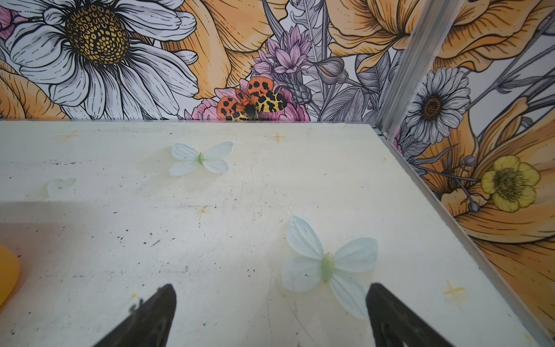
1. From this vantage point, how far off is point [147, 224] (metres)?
Depth: 0.23 m.
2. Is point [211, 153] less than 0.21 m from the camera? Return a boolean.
false
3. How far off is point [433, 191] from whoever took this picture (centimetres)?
36 cm.
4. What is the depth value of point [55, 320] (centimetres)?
Close to 16 cm.
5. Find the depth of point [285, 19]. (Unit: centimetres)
That's 33 cm.
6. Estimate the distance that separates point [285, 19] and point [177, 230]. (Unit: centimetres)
Around 36 cm.
